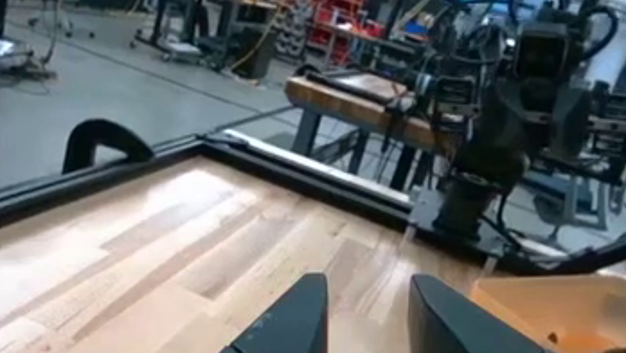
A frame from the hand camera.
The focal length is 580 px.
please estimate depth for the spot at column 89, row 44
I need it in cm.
525.8 centimeters.

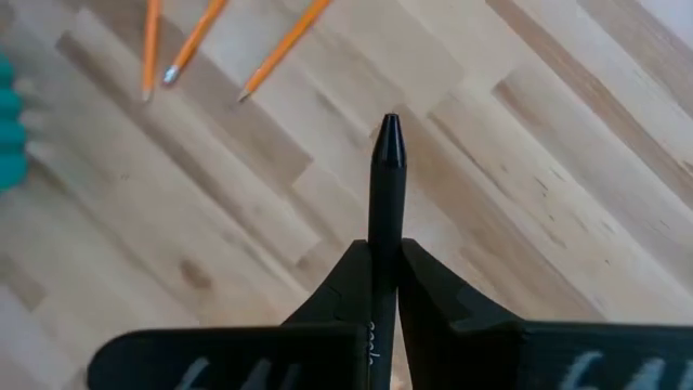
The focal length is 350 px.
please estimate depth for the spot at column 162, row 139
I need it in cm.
30.1 centimeters.

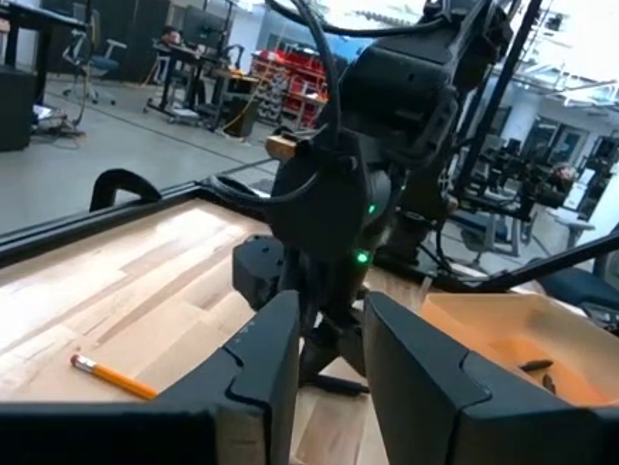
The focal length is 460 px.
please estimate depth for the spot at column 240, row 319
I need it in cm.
47.3 centimeters.

